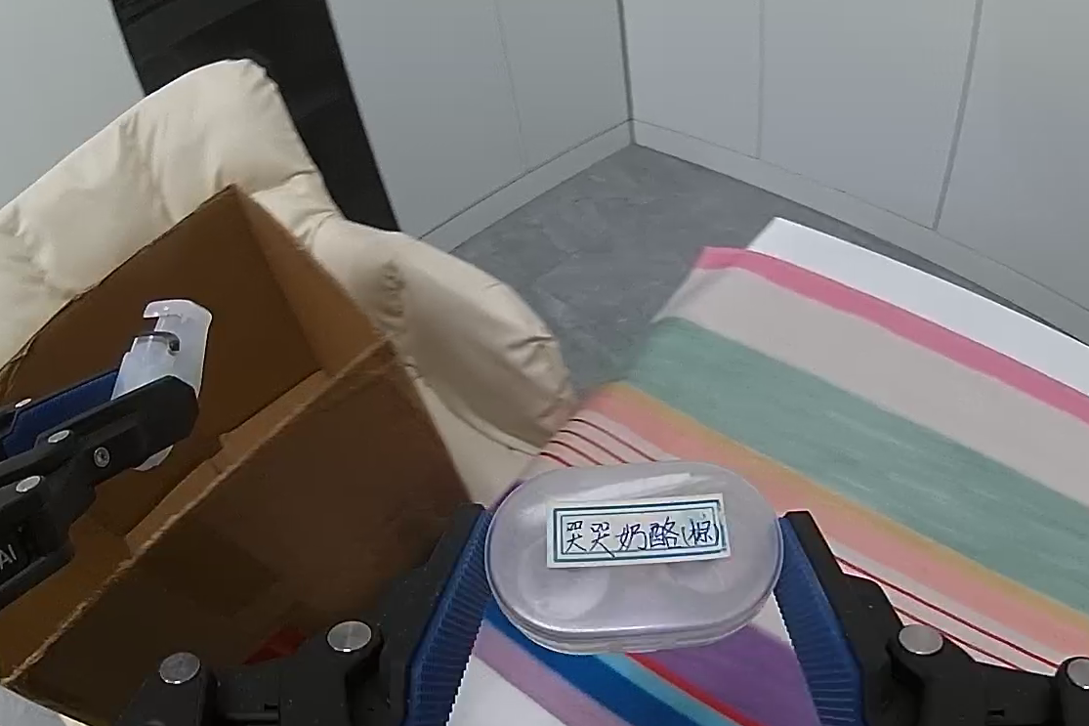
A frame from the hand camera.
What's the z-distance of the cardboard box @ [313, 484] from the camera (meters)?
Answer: 0.266
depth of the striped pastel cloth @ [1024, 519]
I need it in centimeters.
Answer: 34.5
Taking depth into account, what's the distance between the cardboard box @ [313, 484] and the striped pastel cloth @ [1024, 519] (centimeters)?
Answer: 44.3
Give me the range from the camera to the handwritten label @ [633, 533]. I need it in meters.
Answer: 0.113
